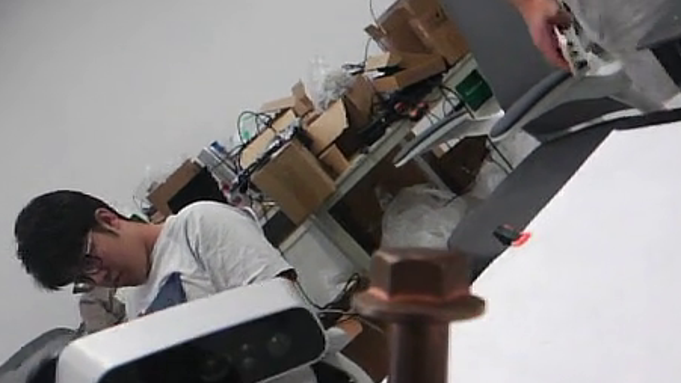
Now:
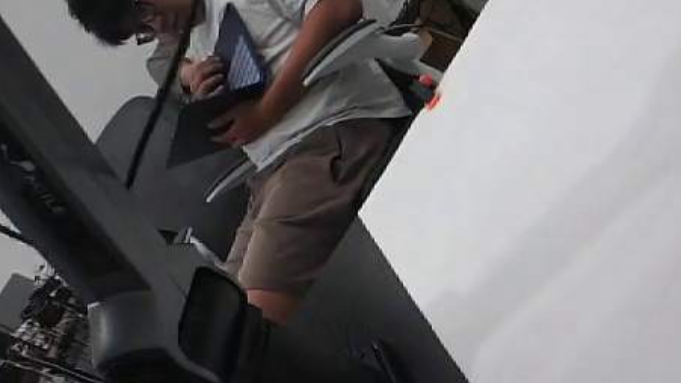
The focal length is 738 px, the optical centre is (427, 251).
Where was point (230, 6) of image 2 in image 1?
[175, 275]
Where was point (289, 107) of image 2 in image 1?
hidden
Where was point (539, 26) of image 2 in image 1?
out of view
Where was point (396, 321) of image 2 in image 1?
out of view
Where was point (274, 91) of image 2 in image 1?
hidden
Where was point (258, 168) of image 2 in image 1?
out of view
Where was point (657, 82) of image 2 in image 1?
out of view
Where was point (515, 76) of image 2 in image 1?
out of view
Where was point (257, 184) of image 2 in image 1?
out of view
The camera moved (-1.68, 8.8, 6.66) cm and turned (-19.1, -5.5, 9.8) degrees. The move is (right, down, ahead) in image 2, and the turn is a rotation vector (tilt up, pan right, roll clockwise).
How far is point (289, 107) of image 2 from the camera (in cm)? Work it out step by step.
In image 1: hidden, so can't triangulate
Depth by eye ≈ 139.8 cm
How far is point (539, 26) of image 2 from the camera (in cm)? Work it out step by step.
In image 1: out of view, so can't triangulate
Depth by eye ≈ 56.4 cm
